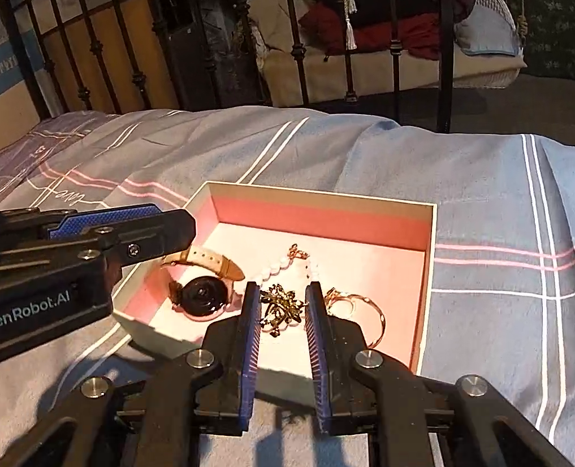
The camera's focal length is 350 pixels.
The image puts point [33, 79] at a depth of 86.3 centimetres.
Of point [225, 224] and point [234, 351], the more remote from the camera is point [225, 224].
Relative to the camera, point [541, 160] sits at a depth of 30.9 centimetres.
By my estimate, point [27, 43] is 79.5 centimetres from the camera.
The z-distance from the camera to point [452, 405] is 6.6 centimetres.
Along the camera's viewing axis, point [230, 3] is 181.1 centimetres out.
